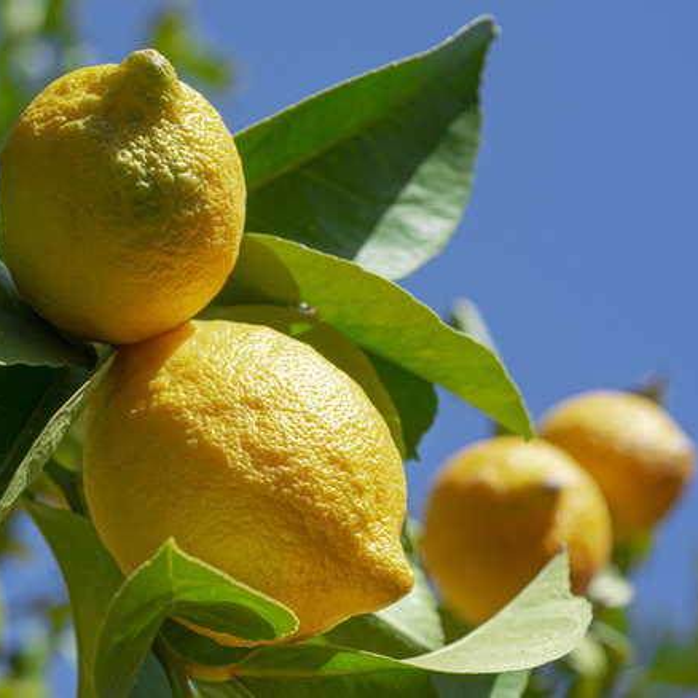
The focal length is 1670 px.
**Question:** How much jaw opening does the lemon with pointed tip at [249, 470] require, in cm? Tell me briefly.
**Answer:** Around 6.5 centimetres, I'd say.

